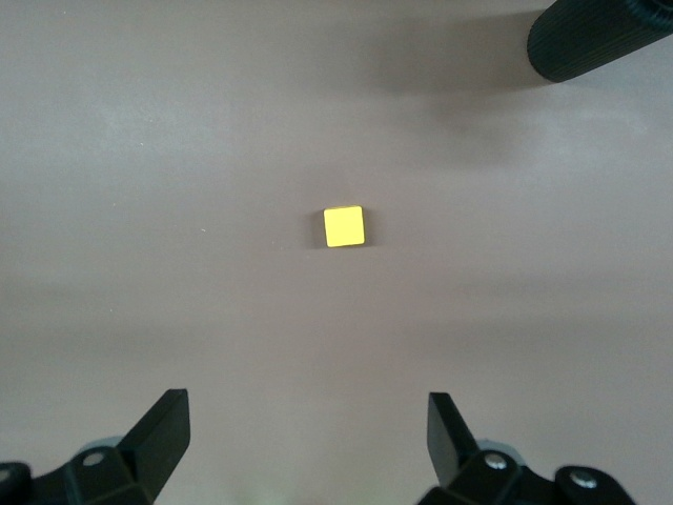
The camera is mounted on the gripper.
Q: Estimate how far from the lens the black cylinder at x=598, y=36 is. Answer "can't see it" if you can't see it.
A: 40.6 cm
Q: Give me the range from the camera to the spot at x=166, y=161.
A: 56.8 cm
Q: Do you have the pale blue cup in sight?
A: no
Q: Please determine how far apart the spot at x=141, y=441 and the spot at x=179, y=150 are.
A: 51.9 cm
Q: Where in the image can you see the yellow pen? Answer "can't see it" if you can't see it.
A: can't see it
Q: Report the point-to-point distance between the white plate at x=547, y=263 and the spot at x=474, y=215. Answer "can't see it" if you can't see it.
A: can't see it
